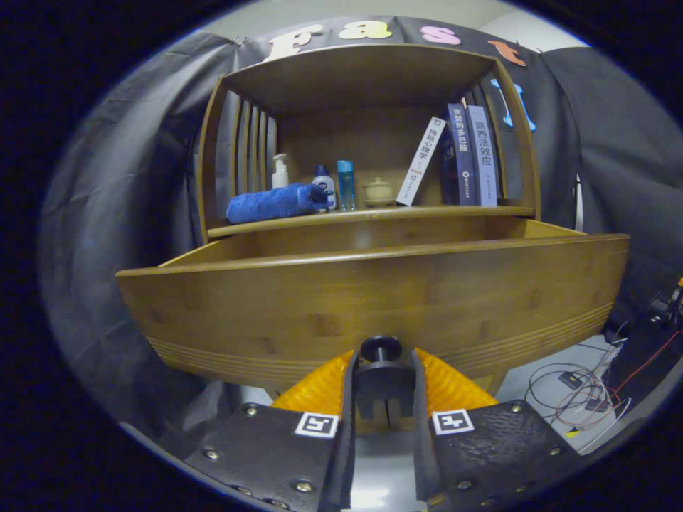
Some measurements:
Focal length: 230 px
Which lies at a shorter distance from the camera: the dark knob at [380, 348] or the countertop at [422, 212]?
the dark knob
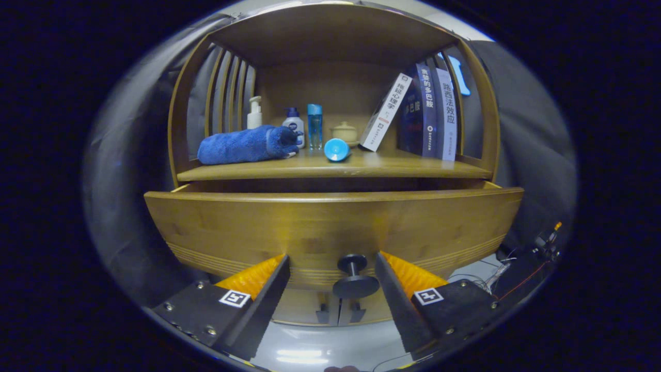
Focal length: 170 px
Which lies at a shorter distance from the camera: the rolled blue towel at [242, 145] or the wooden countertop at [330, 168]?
the wooden countertop
